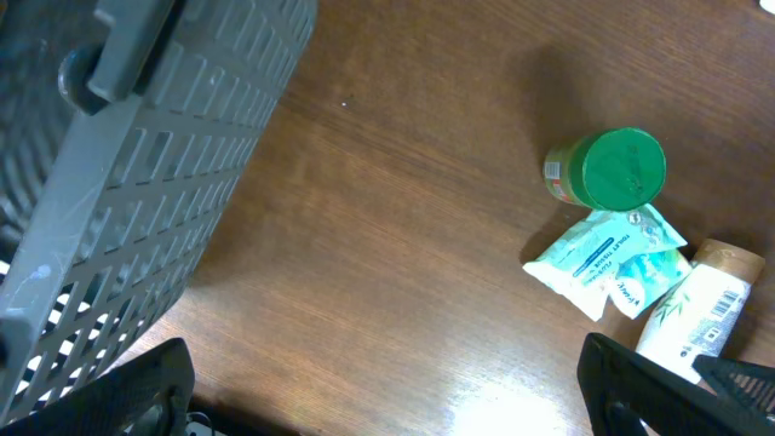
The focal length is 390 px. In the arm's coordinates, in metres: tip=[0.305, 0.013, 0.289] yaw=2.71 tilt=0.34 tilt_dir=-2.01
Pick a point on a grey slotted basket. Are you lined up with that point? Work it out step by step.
Grey slotted basket: pixel (154, 155)
Spot straight below the gripper: (387, 219)
Gap right in the picture ≈ -0.109 m
Gap up in the picture ≈ 0.052 m
Picture right, in the arm's axes = (cos(yaw), sin(yaw)) = (cos(2.71), sin(2.71)) = (-0.908, 0.418)
Picture up, in the arm's axes = (-sin(yaw), cos(yaw)) = (-0.418, -0.908)
Move = gap right * picture right + gap up * picture up = -0.109 * (-0.908, 0.418) + 0.052 * (-0.418, -0.908) = (0.077, -0.093) m
New position = tip + move = (0.305, 0.013) + (0.077, -0.093) = (0.382, -0.080) m
Length of the move = sqrt(0.077^2 + (-0.093)^2) = 0.121 m
Lined up (within 0.02 m)? 0.121 >= 0.02, so no
